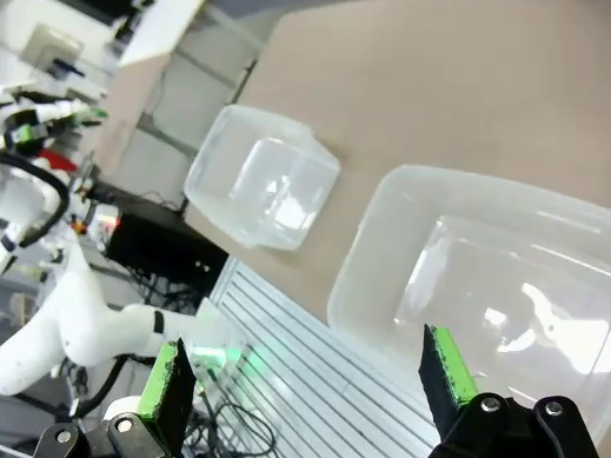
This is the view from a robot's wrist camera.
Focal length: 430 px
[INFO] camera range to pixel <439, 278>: 50.7 centimetres
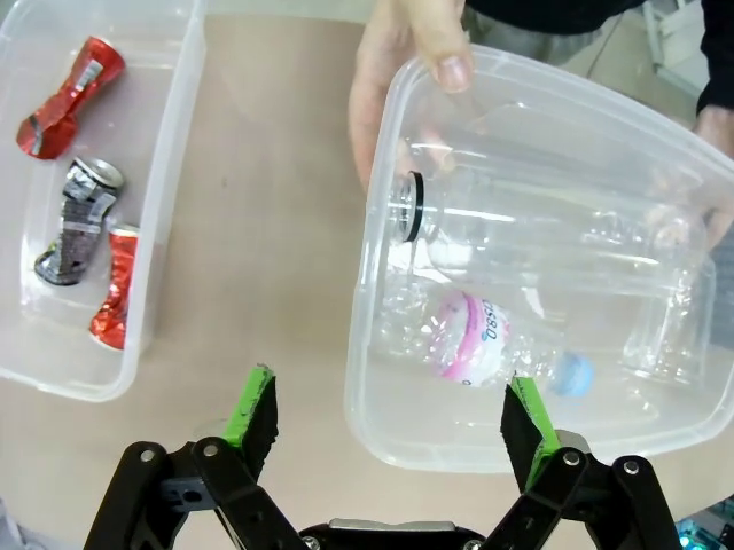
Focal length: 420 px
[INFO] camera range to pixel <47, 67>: 30.9 centimetres
